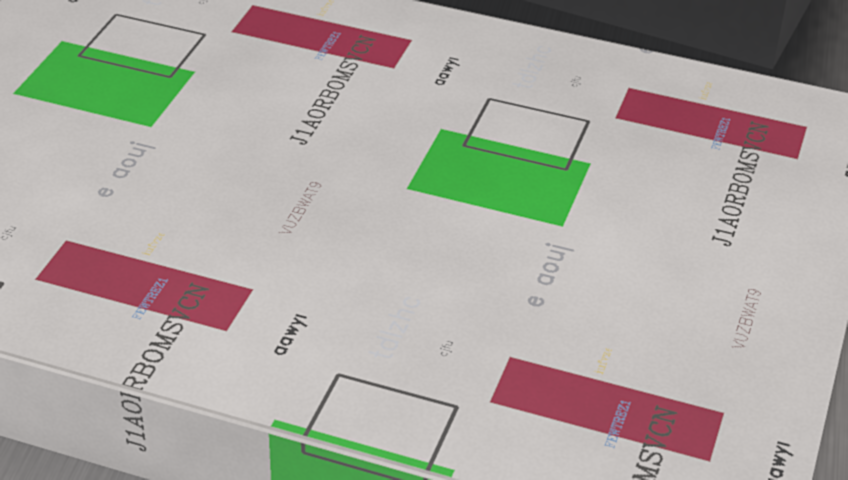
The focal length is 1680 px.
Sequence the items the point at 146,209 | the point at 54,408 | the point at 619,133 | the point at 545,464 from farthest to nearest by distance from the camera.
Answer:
the point at 619,133 > the point at 146,209 > the point at 54,408 > the point at 545,464

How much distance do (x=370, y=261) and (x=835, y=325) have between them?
103 mm

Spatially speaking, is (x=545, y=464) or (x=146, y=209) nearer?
(x=545, y=464)

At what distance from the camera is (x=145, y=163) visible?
401mm

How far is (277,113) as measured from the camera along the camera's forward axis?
0.42m

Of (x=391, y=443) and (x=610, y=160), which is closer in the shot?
(x=391, y=443)

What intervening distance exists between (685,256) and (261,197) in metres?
0.10

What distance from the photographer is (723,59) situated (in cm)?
48.9

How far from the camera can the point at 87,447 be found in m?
0.36

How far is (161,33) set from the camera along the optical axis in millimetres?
443

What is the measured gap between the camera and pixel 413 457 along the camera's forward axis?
1.091 feet

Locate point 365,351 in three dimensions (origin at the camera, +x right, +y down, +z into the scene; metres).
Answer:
(-0.012, 0.024, 0.355)

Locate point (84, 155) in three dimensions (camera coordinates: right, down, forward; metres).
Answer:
(-0.082, -0.020, 0.403)

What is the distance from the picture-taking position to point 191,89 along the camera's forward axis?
0.42 meters

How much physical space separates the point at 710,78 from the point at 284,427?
16.2 centimetres

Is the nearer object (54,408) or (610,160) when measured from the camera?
(54,408)

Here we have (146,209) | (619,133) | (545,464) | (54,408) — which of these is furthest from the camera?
(619,133)

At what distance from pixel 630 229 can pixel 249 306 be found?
90 millimetres

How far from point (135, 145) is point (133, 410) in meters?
0.08

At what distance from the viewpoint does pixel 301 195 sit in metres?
0.39

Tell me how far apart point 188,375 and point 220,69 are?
0.362ft

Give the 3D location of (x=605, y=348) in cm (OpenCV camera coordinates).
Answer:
(3.9, 2.3, 35.7)

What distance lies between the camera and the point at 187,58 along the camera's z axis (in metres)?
0.43
